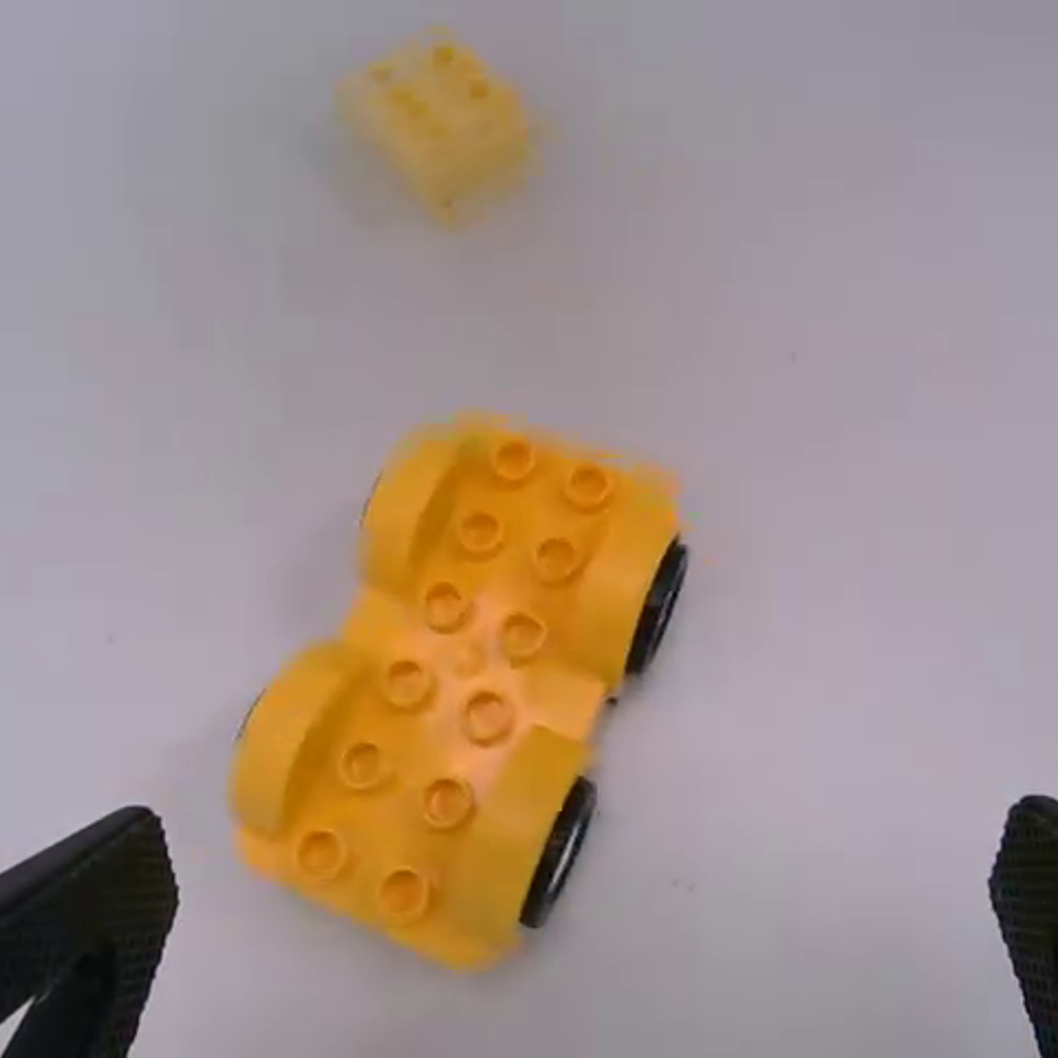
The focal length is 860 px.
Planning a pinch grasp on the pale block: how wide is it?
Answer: 1.8 in
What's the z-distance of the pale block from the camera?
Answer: 8.4 in
